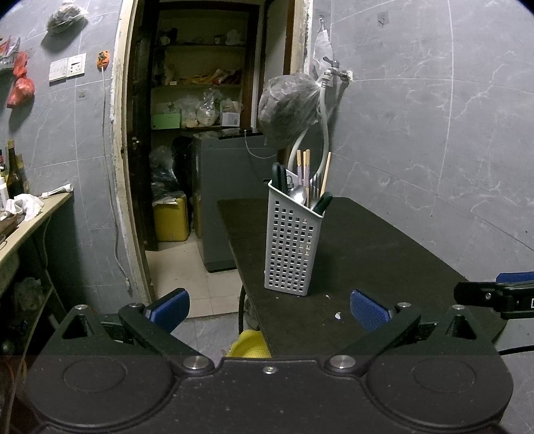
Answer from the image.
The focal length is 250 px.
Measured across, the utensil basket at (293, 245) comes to 7.5 cm.
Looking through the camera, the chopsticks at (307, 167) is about 42.2 cm away.
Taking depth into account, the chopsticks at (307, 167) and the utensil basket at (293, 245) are 14.8 cm apart.
